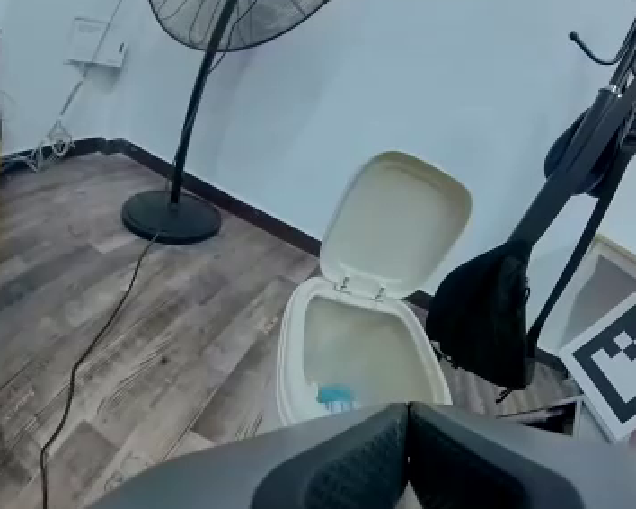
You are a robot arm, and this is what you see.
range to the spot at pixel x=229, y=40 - 88 centimetres
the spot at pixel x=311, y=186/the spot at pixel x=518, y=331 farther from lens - the spot at pixel x=311, y=186
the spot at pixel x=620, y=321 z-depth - 9 centimetres
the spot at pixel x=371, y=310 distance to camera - 45 centimetres
